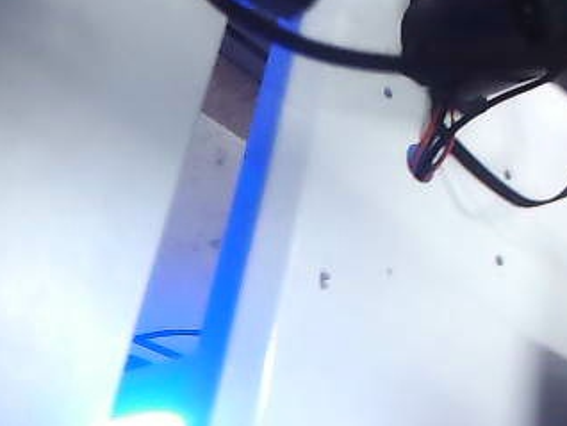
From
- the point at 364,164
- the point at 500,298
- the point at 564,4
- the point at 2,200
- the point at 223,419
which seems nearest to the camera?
the point at 2,200

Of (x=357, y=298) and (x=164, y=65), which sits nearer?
(x=164, y=65)

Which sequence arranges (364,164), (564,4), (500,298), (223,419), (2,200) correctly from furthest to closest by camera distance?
1. (500,298)
2. (364,164)
3. (564,4)
4. (223,419)
5. (2,200)

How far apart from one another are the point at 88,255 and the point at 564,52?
0.717ft

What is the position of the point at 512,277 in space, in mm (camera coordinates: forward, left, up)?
(437, -119, -33)

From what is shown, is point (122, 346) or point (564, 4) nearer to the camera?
point (122, 346)

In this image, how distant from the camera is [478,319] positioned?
41.0 cm

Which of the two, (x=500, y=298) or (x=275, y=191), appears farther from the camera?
(x=500, y=298)

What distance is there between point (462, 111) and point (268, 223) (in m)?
0.136

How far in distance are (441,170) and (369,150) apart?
0.169ft

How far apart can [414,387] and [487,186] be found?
110 mm

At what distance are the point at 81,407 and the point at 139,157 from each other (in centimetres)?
9.3

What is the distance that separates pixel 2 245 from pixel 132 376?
6.9 cm

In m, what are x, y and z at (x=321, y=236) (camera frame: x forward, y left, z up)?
(0.349, -0.016, -0.010)

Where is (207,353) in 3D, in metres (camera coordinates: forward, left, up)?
(0.312, 0.029, -0.055)

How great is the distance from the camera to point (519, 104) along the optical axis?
47.8cm

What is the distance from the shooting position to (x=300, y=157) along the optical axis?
35.4cm

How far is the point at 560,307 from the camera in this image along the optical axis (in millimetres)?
461

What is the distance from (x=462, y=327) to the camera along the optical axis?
1.315 ft

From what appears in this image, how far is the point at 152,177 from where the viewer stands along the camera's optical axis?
0.984 ft

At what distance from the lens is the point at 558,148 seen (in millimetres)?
495

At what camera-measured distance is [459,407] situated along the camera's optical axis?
38.6 centimetres

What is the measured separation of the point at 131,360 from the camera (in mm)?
288
